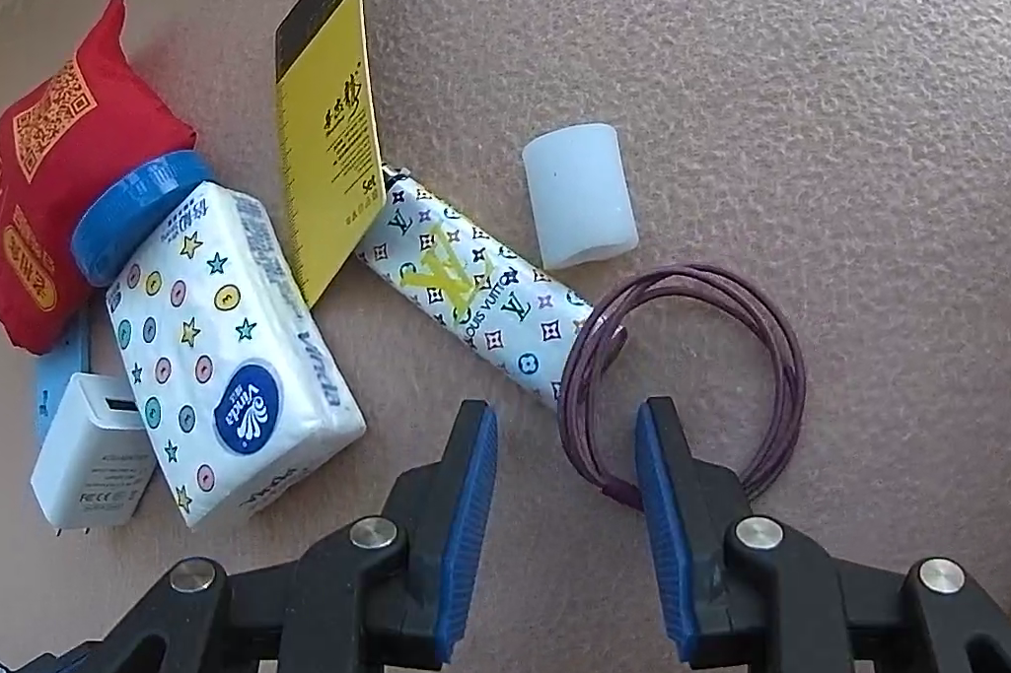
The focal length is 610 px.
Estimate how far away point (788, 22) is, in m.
0.137
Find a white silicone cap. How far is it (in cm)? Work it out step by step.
Location: (579, 195)
Edges: (564, 127), (593, 261)
Apparent size = sqrt((593 - 564)^2 + (261 - 127)^2) = 137 px
Actual size: about 3.0 cm
Depth = focal length * actual size / apparent size = 610 * 3.0 / 137 = 13.4 cm
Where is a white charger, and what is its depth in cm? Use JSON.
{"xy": [91, 453], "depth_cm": 12.5}
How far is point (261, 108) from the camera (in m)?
0.172
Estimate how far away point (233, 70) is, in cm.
18.0
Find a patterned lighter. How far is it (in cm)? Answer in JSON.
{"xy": [478, 308], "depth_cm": 12.9}
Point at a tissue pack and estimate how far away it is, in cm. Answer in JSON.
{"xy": [229, 358], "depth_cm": 12.1}
